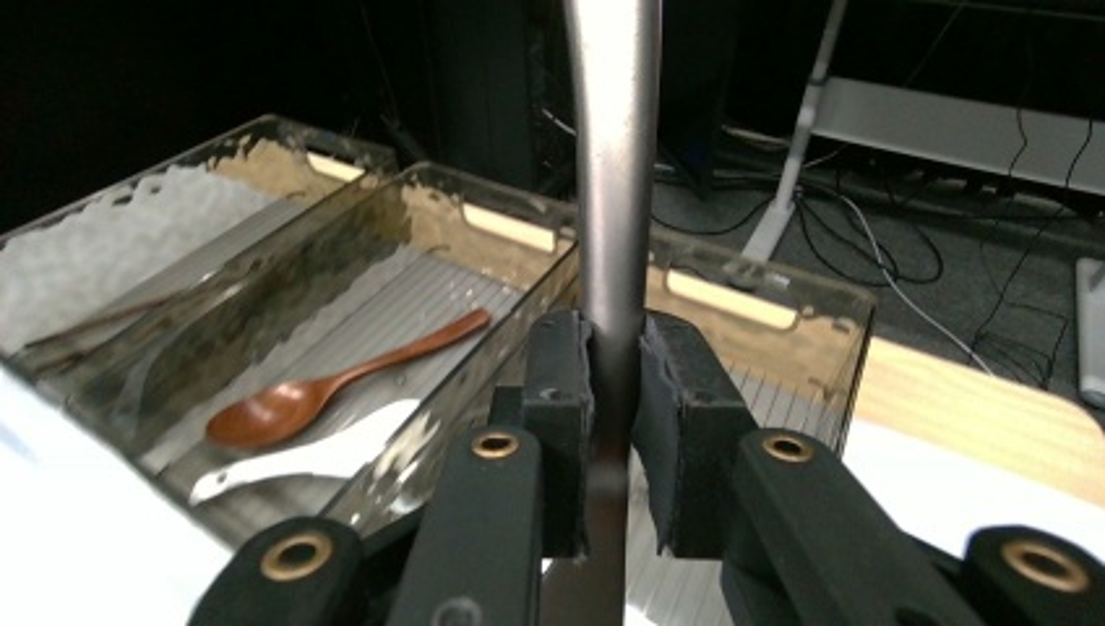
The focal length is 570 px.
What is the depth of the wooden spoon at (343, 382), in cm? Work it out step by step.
Physical size ~ 18.1 cm
Opposite edges: (215, 442), (489, 315)
Apparent size = sqrt((489 - 215)**2 + (442 - 315)**2) = 302 px
Distance = focal length * physical size / apparent size = 570 * 18.1 / 302 = 34.2 cm
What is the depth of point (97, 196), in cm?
40.0
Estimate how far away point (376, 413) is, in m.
0.34
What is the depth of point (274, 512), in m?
0.30
